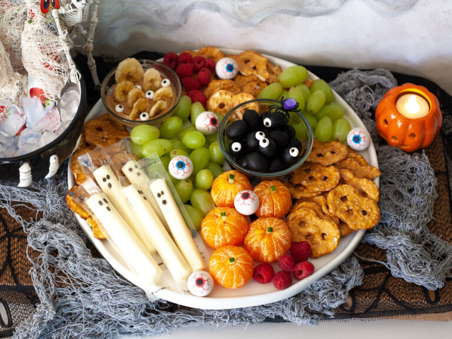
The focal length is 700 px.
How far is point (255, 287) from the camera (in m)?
0.699
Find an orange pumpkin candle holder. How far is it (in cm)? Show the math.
Position in the image: (408, 117)
Opposite edges: (405, 150), (412, 84)
Size in pixels = √((412 − 405)² + (150 − 84)²) = 66 px
Real size ≈ 7.5 cm
Distance from the camera = focal length × real size / size in pixels = 700 × 7.5 / 66 = 79.5 cm
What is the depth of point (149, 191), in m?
0.728
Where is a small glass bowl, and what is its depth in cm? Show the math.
Position in the image: (264, 107)
Opposite edges: (218, 130), (311, 143)
Size in pixels = √((311 − 218)² + (143 − 130)²) = 94 px
Real size ≈ 10.3 cm
Distance from the camera = focal length × real size / size in pixels = 700 × 10.3 / 94 = 76.7 cm
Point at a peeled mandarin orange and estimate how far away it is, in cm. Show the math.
Position in the image: (267, 239)
Opposite edges: (247, 250), (288, 227)
Size in pixels = √((288 − 247)² + (250 − 227)²) = 47 px
Real size ≈ 4.7 cm
Distance from the camera = focal length × real size / size in pixels = 700 × 4.7 / 47 = 70.0 cm
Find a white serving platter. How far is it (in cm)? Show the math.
Position in the image: (250, 287)
Opposite edges: (108, 285), (377, 186)
Size in pixels = √((377 − 108)² + (285 − 186)²) = 287 px
Real size ≈ 28.9 cm
Distance from the camera = focal length × real size / size in pixels = 700 × 28.9 / 287 = 70.5 cm
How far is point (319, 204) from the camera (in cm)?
73.9
